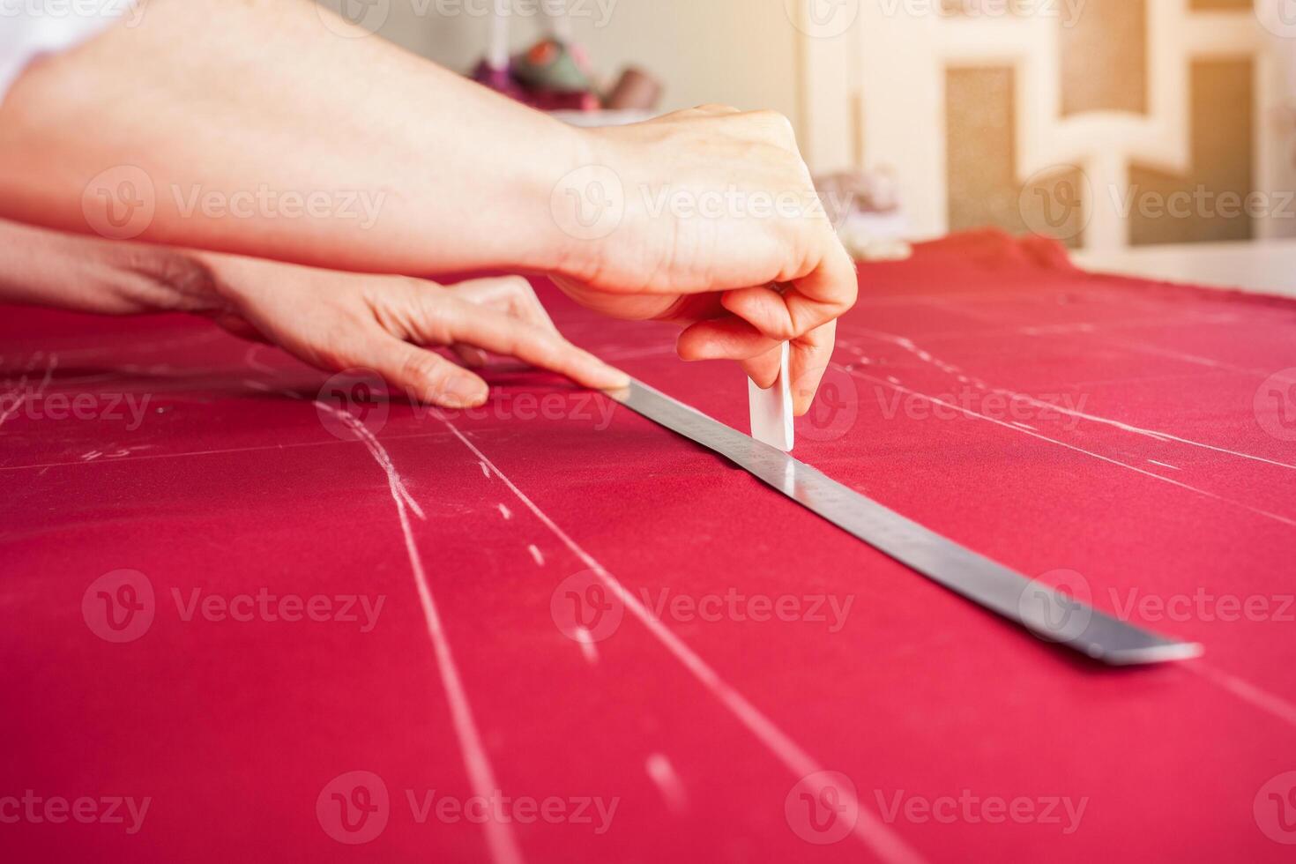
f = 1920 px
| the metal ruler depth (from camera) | 82.5 centimetres. |
